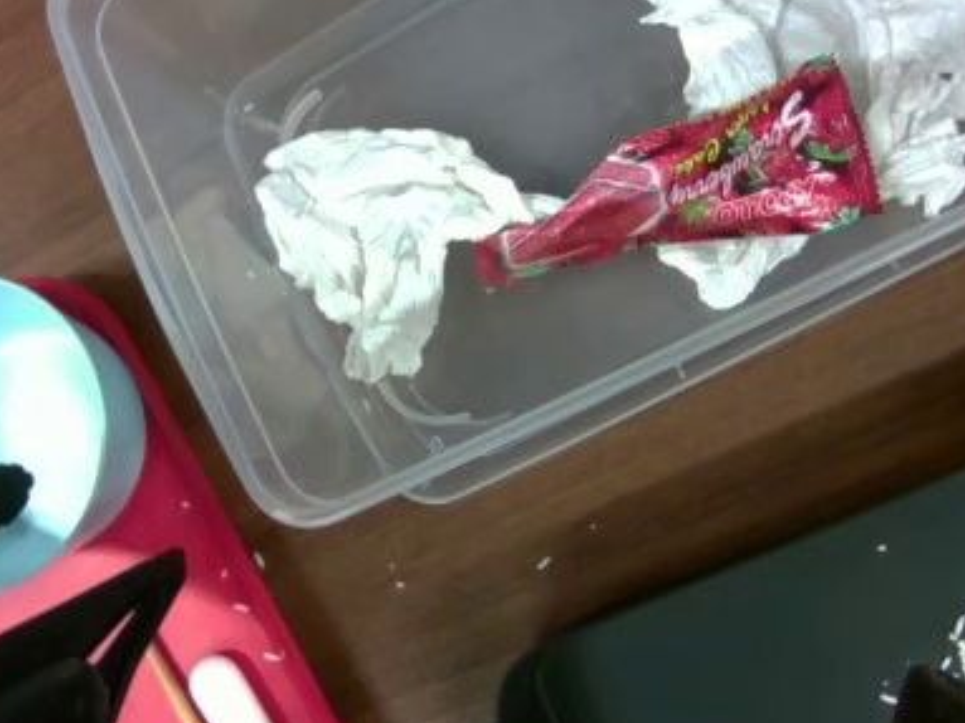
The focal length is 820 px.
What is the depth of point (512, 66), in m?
0.317
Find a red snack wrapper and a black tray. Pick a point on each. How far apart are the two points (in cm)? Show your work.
Red snack wrapper: at (754, 170), depth ≈ 27.0 cm
Black tray: at (694, 716), depth ≈ 29.9 cm
Difference across the image ≈ 19.3 cm
Depth difference = 29.9 − 27.0 = 2.9 cm
Total distance = √(difference across the image² + depth difference²) = √(19.3² + 2.9²) = 19.5 cm
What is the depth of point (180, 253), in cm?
23.6
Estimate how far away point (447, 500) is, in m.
0.314
